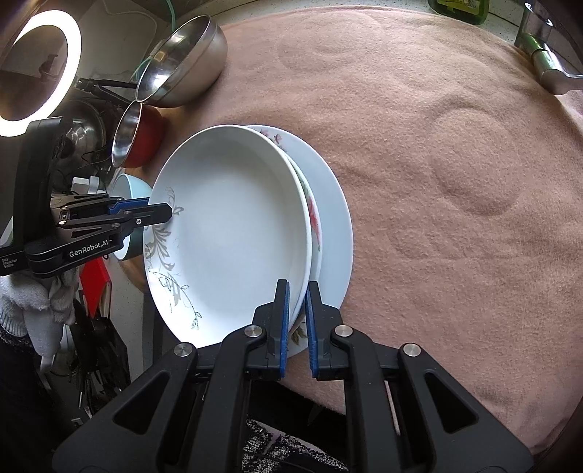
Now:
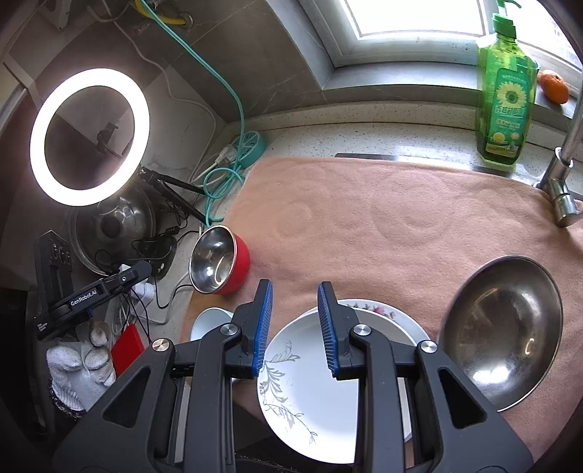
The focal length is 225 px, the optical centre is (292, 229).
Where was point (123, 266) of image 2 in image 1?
[75, 180]
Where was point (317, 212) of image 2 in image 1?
[225, 63]
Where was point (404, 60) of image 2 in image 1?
out of view
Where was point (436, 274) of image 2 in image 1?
[350, 96]
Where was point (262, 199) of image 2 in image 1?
hidden
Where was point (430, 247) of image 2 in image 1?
[344, 69]
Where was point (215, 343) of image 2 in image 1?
on the gripper
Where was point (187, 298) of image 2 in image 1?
hidden
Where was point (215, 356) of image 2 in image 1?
on the gripper
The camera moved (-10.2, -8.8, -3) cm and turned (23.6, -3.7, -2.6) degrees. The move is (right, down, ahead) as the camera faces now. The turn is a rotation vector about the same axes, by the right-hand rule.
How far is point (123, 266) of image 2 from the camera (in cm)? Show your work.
In image 1: (75, 180)
Lens distortion: too large to triangulate
Estimated depth ≈ 45.3 cm
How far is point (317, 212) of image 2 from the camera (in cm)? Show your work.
In image 1: (225, 63)
Lens distortion: too large to triangulate
Estimated depth ≈ 33.6 cm
